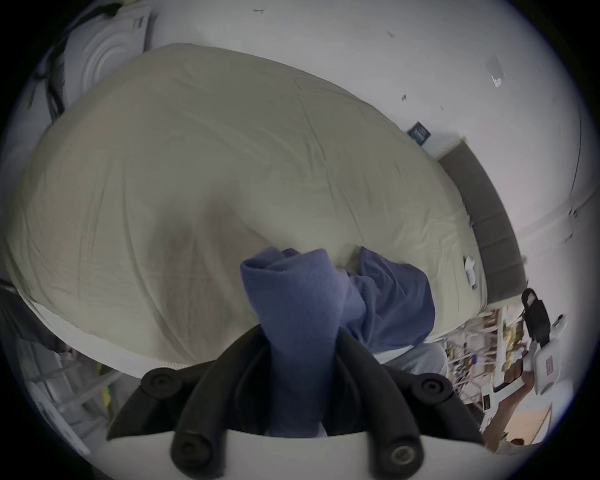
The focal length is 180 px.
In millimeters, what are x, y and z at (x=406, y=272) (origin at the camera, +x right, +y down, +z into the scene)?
(188, 57, 277)

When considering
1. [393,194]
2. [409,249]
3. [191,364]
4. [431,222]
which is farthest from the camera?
[431,222]

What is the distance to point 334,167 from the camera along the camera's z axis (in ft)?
1.142

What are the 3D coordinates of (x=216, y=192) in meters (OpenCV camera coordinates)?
(-0.116, -0.068, 0.223)

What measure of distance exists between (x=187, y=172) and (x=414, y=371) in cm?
62.1

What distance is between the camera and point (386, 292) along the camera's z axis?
0.788 feet

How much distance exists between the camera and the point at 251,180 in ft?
0.828

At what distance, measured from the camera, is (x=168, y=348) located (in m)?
0.136

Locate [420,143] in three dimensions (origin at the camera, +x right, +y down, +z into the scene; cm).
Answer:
(91.8, -74.4, 101.9)

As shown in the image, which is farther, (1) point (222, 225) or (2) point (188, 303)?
(1) point (222, 225)

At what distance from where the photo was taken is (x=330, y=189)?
0.317m

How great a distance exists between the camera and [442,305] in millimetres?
384

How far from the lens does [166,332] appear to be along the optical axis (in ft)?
0.465

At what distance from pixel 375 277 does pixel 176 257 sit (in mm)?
270

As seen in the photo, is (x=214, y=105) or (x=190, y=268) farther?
(x=214, y=105)

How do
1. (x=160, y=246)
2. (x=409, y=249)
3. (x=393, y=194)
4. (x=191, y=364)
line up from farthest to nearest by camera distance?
1. (x=393, y=194)
2. (x=409, y=249)
3. (x=160, y=246)
4. (x=191, y=364)

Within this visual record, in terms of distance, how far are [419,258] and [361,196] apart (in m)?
0.228

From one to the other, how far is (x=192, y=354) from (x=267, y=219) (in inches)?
7.78

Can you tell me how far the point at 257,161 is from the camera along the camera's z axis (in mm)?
268

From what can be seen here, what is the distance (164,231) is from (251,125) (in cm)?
25.7

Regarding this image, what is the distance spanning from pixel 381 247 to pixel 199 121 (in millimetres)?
431

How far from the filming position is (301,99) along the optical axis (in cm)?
42.4
